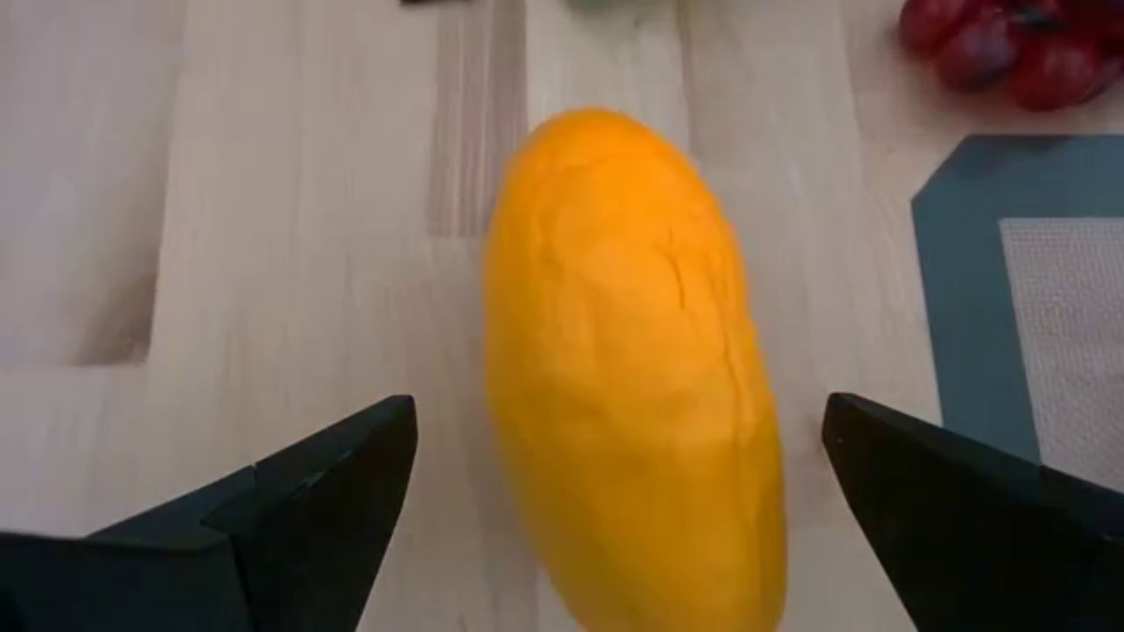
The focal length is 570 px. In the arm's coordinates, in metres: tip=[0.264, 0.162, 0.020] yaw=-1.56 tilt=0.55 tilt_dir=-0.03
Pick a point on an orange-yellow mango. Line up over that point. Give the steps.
Orange-yellow mango: pixel (636, 376)
Where the gripper would land: (619, 414)
Offset right in the picture ≈ 0.000 m
Offset up in the picture ≈ 0.005 m
Picture right, in the arm's axes = (cos(yaw), sin(yaw)) = (cos(-1.56), sin(-1.56)) = (0.011, -1.000)
Picture up, in the arm's axes = (-sin(yaw), cos(yaw)) = (1.000, 0.011)
Move = offset right * picture right + offset up * picture up = 0.000 * (0.011, -1.000) + 0.005 * (1.000, 0.011) = (0.005, 0.000) m
Target = tip + move = (0.264, 0.162) + (0.005, 0.000) = (0.269, 0.162) m
Distance to move = sqrt(0.005^2 + 0.000^2) = 0.005 m
Lined up before the move (within 0.02 m)? 0.005 < 0.02, so yes
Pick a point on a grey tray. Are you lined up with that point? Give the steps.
Grey tray: pixel (958, 264)
Where the gripper would land: (619, 414)
Offset right in the picture ≈ 0.097 m
Offset up in the picture ≈ 0.041 m
Picture right, in the arm's axes = (cos(yaw), sin(yaw)) = (cos(-1.56), sin(-1.56)) = (0.011, -1.000)
Picture up, in the arm's axes = (-sin(yaw), cos(yaw)) = (1.000, 0.011)
Move = offset right * picture right + offset up * picture up = 0.097 * (0.011, -1.000) + 0.041 * (1.000, 0.011) = (0.042, -0.097) m
Target = tip + move = (0.264, 0.162) + (0.042, -0.097) = (0.306, 0.065) m
Distance to move = sqrt(0.042^2 + (-0.097)^2) = 0.106 m
Lined up (within 0.02 m)? 0.106 >= 0.02, so no
